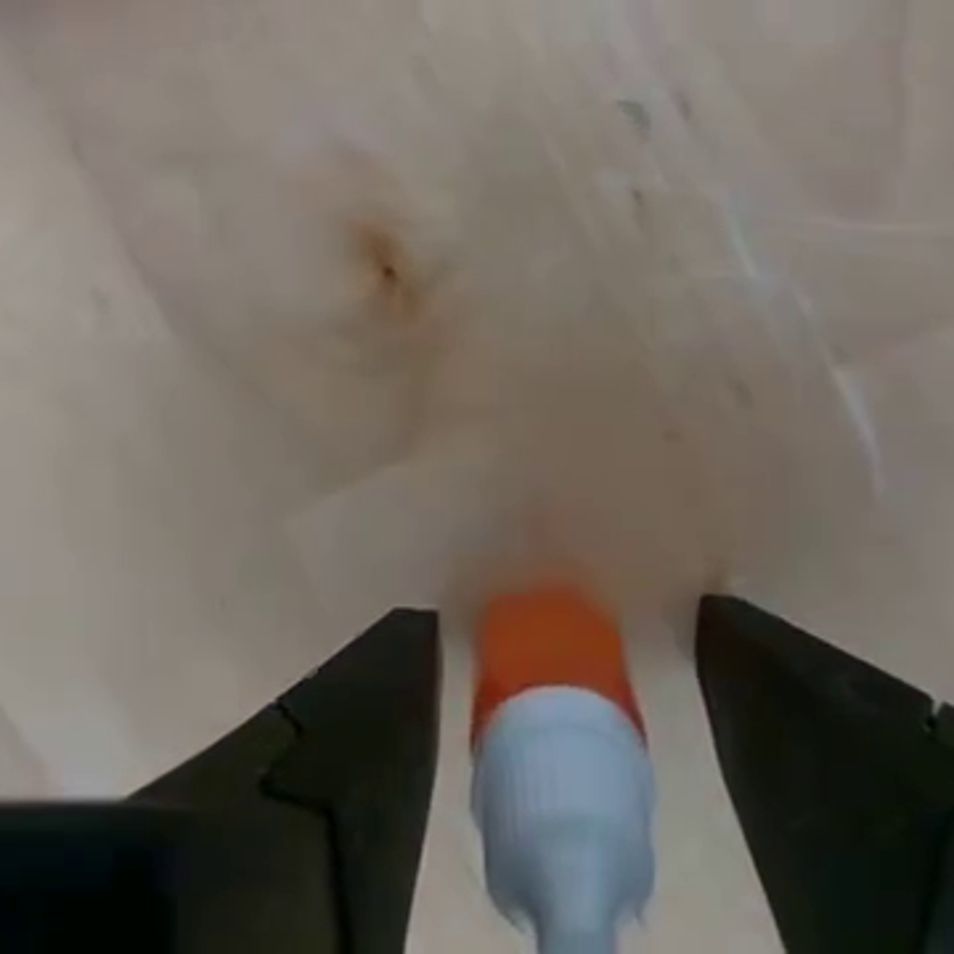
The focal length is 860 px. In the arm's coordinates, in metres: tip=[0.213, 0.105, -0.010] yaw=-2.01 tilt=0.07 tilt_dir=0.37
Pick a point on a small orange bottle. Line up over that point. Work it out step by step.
Small orange bottle: pixel (549, 695)
Where the gripper would land: (581, 626)
Error right in the image ≈ -0.004 m
Error up in the image ≈ 0.004 m
Image right, in the arm's axes = (cos(yaw), sin(yaw)) = (cos(-2.01), sin(-2.01)) = (-0.425, -0.905)
Image up, in the arm's axes = (-sin(yaw), cos(yaw)) = (0.905, -0.425)
Move = error right · image right + error up · image up = -0.004 · (-0.425, -0.905) + 0.004 · (0.905, -0.425) = (0.005, 0.002) m
New position = tip + move = (0.213, 0.105) + (0.005, 0.002) = (0.218, 0.107) m
Distance to move = √(0.005² + 0.002²) = 0.005 m
Lined up to begin with (within 0.02 m)? 0.005 < 0.02, so yes
